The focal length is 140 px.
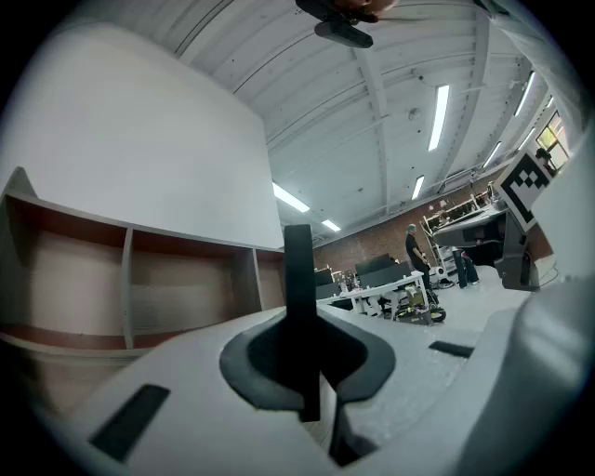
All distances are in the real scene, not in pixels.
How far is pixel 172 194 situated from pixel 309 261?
52.4cm

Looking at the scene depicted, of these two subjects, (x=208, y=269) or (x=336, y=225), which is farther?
(x=336, y=225)

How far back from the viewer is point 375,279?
2.219m

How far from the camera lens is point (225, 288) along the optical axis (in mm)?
419

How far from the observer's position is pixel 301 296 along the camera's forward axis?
0.088 metres

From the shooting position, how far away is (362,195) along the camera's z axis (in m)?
3.543

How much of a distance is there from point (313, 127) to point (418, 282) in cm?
309.5

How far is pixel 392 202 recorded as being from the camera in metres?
4.124

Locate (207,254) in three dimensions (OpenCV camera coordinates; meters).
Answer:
(-0.272, 0.048, 0.371)

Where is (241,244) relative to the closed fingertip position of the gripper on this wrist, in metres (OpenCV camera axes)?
(-0.178, -0.033, 0.279)

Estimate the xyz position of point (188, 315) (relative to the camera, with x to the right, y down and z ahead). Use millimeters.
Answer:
(-299, 208, 289)

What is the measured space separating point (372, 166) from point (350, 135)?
3.510 ft

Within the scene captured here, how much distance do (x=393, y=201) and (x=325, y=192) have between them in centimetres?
268.0

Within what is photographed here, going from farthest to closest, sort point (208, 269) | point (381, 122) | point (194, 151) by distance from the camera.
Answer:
point (381, 122)
point (194, 151)
point (208, 269)

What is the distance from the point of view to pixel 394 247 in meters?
4.409

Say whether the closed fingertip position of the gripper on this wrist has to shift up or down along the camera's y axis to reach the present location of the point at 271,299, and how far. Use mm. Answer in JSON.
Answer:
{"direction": "down", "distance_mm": 212}

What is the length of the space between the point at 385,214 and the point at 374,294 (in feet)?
11.822

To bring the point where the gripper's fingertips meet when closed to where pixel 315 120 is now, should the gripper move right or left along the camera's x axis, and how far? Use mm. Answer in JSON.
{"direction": "right", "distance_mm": 205}

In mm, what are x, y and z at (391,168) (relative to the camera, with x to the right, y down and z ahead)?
(2040, -1543, 2606)

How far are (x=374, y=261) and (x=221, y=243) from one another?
255.8 cm

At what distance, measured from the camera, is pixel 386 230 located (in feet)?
15.138

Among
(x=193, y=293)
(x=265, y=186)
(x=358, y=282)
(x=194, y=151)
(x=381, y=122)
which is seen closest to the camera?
(x=193, y=293)

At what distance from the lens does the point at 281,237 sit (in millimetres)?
840

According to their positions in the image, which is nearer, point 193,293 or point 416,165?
point 193,293

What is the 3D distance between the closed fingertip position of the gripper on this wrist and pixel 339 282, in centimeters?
283.3

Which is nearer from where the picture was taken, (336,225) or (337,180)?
(337,180)

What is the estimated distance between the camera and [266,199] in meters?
0.846
